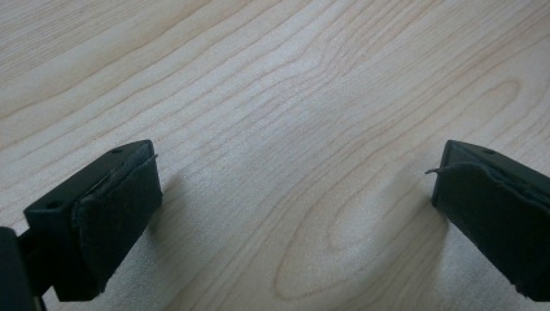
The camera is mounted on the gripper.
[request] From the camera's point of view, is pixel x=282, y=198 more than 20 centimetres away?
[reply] no
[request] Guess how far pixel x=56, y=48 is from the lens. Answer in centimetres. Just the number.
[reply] 12.0
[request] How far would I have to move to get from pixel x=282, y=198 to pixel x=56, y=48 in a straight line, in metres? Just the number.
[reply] 0.116
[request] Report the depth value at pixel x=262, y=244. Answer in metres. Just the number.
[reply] 0.091
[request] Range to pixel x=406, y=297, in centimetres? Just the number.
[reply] 8.6
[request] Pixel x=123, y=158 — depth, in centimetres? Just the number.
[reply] 7.3
